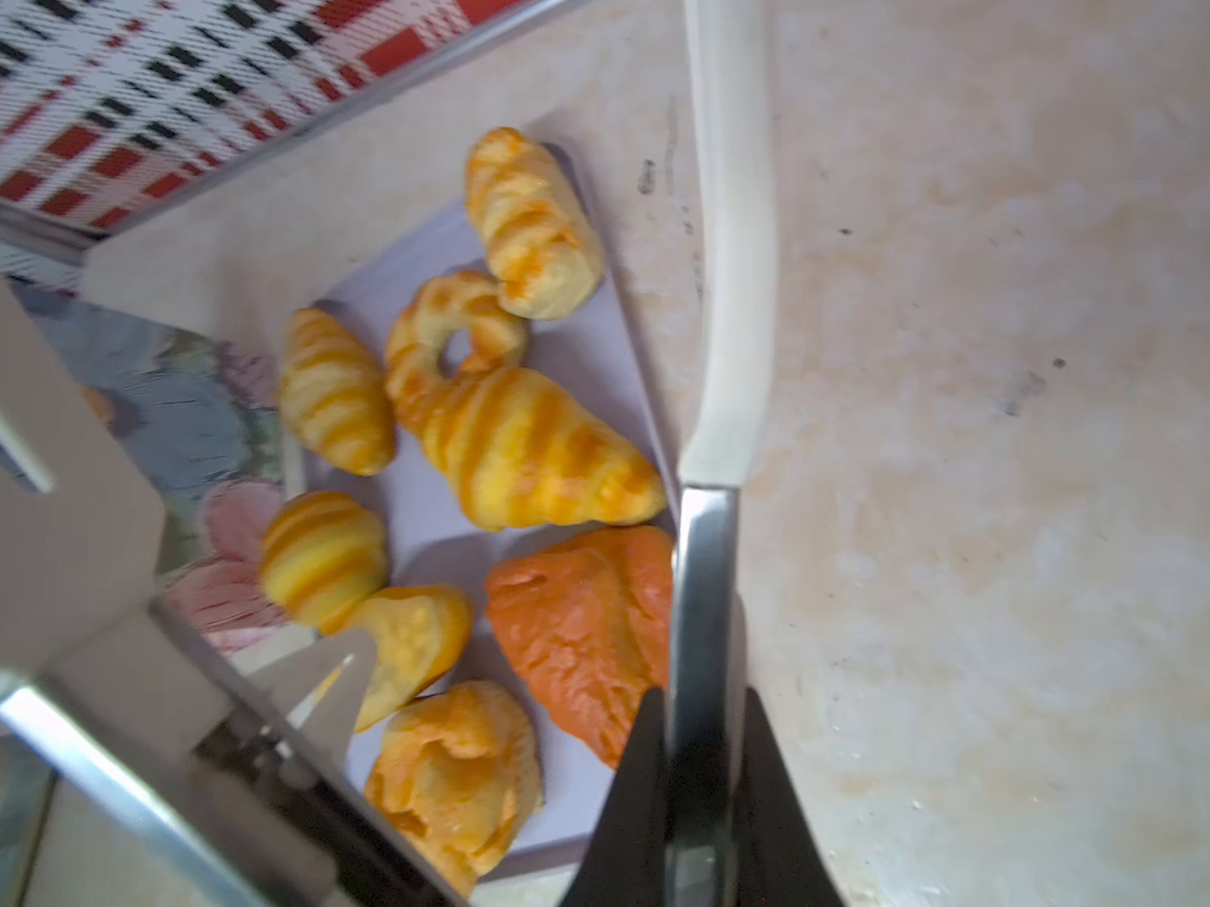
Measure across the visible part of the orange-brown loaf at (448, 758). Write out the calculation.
True size ≈ 7.9 cm
Edge pixels: (400, 710), (519, 829)
Apparent size = √((519 - 400)² + (829 - 710)²) = 168 px
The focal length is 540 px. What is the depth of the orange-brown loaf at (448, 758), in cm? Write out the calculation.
Depth = focal length · true size / apparent size = 540 · 7.9 / 168 = 25.4 cm
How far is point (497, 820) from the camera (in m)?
0.257
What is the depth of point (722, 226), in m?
0.061
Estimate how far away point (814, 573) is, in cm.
25.1
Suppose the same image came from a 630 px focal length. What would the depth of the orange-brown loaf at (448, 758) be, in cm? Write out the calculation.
Depth = focal length · true size / apparent size = 630 · 7.9 / 168 = 29.6 cm
